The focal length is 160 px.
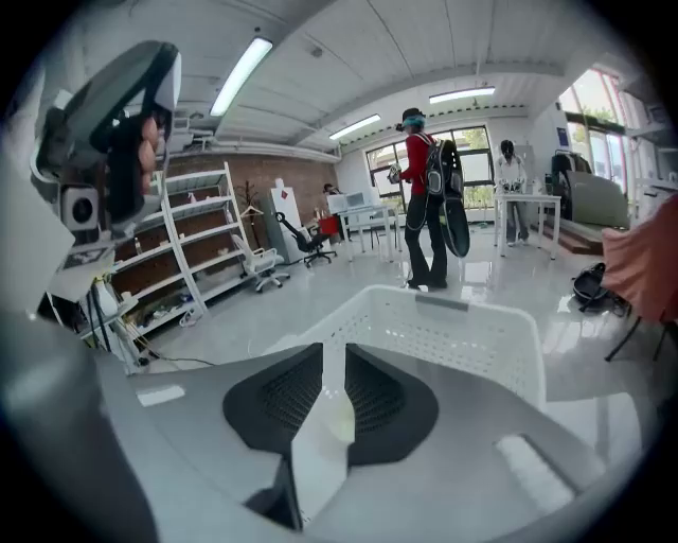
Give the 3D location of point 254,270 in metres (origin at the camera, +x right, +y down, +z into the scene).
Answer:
(-1.071, 0.056, 1.970)

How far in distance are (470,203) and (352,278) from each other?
13.703ft

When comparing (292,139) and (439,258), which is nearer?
(439,258)

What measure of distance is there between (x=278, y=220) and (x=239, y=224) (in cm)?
65.8

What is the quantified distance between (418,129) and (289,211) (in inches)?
105.03

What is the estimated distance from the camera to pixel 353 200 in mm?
2278

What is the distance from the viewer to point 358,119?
292.6 centimetres

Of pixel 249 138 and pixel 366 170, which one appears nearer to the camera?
pixel 249 138

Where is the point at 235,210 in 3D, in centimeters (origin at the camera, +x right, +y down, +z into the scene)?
(-156.9, -87.7, 218.5)

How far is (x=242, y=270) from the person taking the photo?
2904 mm

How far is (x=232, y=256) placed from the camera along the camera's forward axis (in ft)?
7.597

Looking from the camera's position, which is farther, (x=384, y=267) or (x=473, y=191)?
(x=473, y=191)

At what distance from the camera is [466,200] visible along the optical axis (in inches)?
137.01

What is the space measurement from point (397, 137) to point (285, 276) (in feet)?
15.716

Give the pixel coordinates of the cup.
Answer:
(340,420)

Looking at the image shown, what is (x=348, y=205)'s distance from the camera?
7.703 feet

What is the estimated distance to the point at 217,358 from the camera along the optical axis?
40.43 inches

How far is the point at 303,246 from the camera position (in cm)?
282.4
